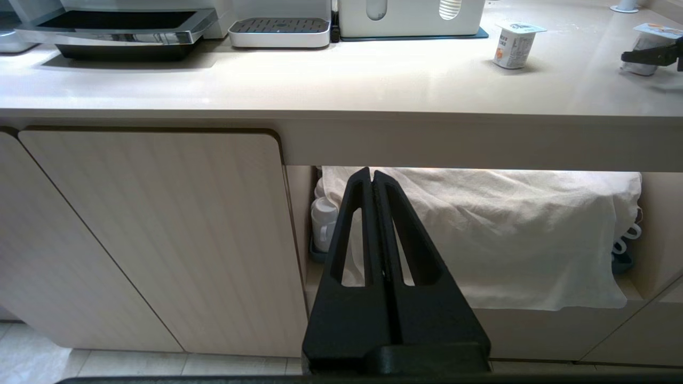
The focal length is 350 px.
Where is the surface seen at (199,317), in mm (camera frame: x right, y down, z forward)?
(-383, 324, 924)

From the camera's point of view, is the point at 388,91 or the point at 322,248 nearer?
the point at 388,91

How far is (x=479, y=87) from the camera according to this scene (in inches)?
21.07

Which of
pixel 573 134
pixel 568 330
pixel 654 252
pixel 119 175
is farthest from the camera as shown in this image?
pixel 568 330

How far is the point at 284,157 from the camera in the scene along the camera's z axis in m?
0.556

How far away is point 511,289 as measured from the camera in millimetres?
826

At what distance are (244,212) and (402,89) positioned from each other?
1.125ft

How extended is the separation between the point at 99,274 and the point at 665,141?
111.4cm

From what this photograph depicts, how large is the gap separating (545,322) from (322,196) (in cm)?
66.8

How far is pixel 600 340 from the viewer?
96.7 cm

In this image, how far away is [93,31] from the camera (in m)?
0.566

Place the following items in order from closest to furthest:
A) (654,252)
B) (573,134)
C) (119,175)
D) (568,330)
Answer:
(573,134) < (119,175) < (654,252) < (568,330)

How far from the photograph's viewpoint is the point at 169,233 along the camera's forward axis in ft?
2.224

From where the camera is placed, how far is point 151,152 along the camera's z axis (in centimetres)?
53.7

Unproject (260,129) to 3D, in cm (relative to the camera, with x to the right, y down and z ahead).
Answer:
(-12.0, -9.8, 51.0)

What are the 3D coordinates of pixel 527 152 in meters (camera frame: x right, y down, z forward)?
(0.279, -0.065, 0.521)

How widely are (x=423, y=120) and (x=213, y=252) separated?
49.4 cm

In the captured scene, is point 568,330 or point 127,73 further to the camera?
point 568,330

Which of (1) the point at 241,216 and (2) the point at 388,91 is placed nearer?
(2) the point at 388,91

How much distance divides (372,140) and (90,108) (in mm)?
412

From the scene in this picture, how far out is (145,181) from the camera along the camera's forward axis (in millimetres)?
582

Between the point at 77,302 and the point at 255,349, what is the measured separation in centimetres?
50.0

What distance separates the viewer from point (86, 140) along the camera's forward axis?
1.733ft
